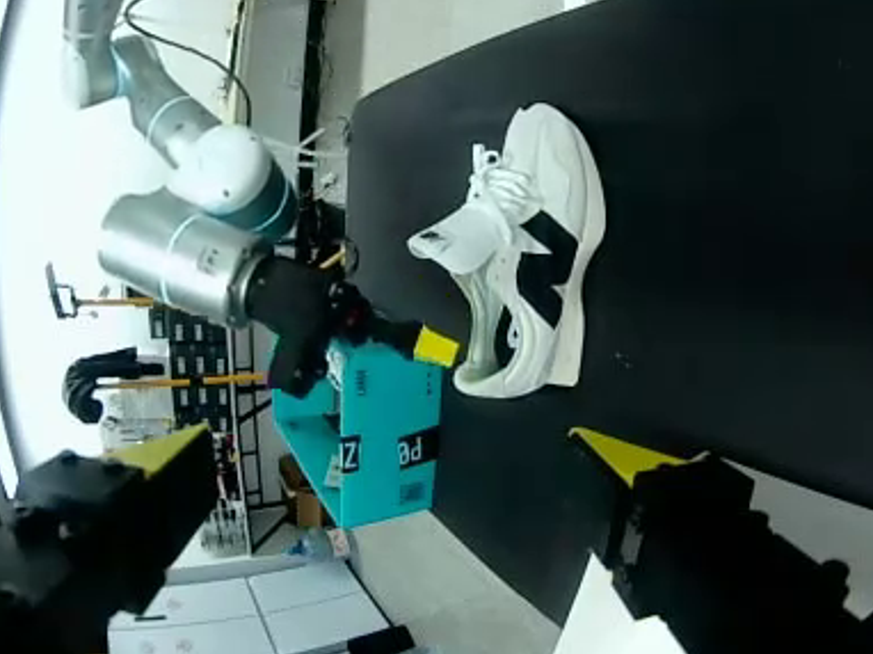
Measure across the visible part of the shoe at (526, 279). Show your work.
Real size ≈ 25.2 cm
Edges: (482, 147), (562, 386)
Size in pixels = √((562 − 482)² + (386 − 147)²) = 252 px
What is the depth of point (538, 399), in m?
0.506
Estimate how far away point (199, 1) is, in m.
2.931
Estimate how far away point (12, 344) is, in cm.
267.7
